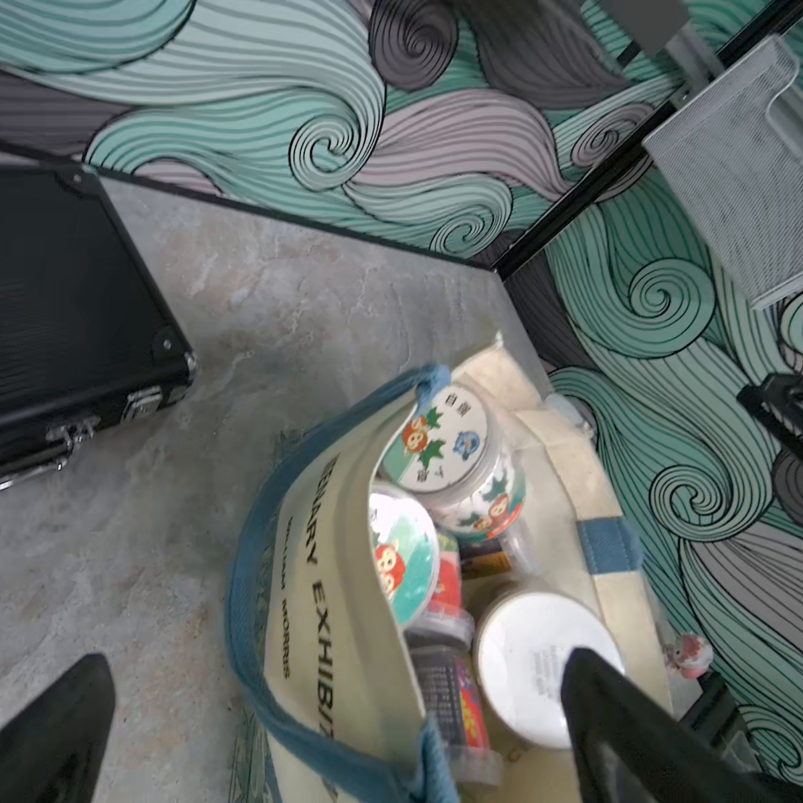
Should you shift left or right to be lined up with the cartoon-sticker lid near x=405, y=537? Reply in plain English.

For the cartoon-sticker lid near x=405, y=537, it's right.

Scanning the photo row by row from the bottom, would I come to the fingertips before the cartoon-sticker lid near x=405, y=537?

Yes.

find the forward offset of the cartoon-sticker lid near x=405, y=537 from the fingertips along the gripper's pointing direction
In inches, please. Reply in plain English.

Roughly 5.4 inches.

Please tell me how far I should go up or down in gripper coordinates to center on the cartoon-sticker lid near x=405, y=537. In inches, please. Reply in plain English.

Move the gripper 3.5 inches down.

